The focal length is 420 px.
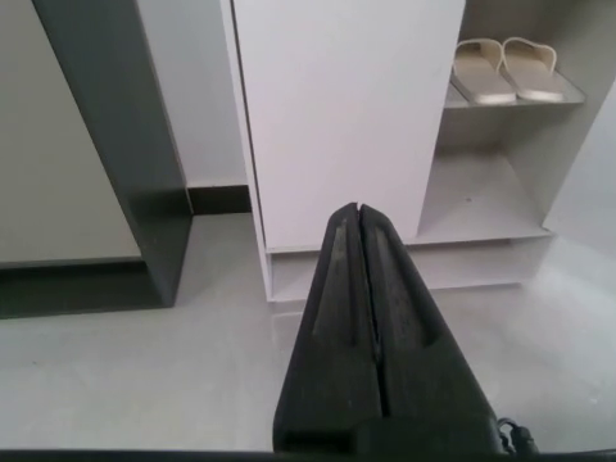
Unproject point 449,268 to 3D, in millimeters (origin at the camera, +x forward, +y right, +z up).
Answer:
(697, 241, -64)

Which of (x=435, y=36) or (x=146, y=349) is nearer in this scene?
(x=435, y=36)

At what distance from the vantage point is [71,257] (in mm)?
600

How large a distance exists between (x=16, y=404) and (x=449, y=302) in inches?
26.07

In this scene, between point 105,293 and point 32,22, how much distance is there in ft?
1.332

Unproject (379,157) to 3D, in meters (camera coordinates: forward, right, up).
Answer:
(0.513, 0.088, 0.090)

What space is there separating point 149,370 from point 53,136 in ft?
1.130

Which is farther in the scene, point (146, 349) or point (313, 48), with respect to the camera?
point (146, 349)

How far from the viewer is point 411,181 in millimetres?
543

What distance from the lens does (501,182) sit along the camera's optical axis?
706 mm

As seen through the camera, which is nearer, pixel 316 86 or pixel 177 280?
pixel 316 86

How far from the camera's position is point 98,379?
2.007ft

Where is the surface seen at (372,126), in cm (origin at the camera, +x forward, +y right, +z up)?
(48.4, 7.6, 12.1)

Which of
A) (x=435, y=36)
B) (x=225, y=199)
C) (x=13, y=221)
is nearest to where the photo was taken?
(x=435, y=36)

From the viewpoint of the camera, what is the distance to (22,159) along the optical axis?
491 millimetres

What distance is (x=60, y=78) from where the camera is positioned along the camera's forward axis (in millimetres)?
432

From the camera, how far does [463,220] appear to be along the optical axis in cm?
64.8

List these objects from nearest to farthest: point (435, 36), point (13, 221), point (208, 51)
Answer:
point (435, 36)
point (13, 221)
point (208, 51)

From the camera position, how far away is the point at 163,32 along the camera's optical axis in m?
0.643

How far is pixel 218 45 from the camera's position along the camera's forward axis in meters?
0.659

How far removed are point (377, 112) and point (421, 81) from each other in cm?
5.7

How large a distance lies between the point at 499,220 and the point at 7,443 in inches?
29.86

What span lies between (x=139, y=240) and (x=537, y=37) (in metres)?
0.675
